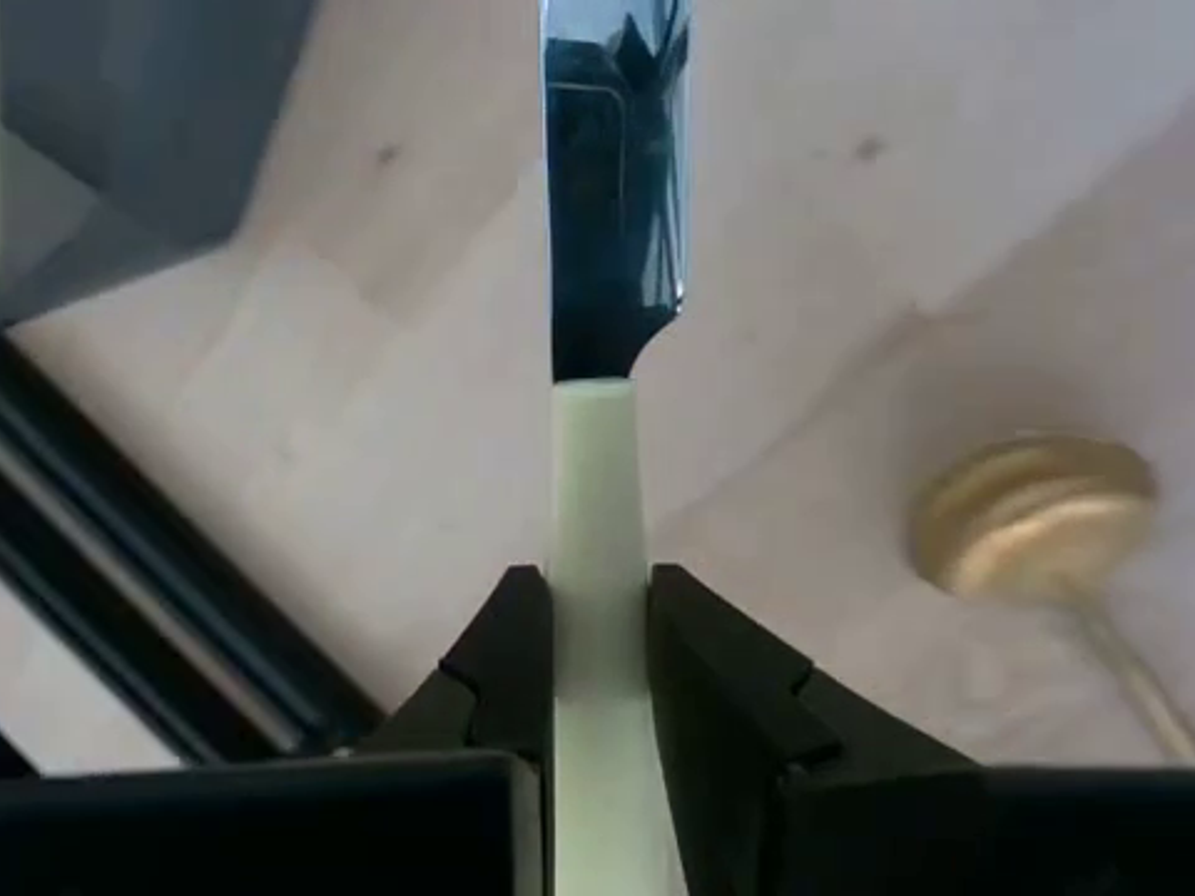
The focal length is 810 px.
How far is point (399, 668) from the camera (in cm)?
27.7
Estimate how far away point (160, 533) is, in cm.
27.7
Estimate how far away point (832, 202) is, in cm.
17.9
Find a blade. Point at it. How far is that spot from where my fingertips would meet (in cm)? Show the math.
Where the fingertips would meet: at (598, 596), depth ≈ 11.0 cm
Blade: at (613, 41), depth ≈ 8.5 cm
Forward = object depth - fingertip depth = 8.5 - 11.0 = -2.5 cm
Right of the fingertips ≈ -0.1 cm
Down from the fingertips ≈ -6.3 cm
Total distance = √(forward² + right² + down²) = √((-2.5)² + (-0.1)² + (-6.3)²) = 6.8 cm
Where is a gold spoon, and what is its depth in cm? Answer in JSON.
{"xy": [1034, 513], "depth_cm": 17.6}
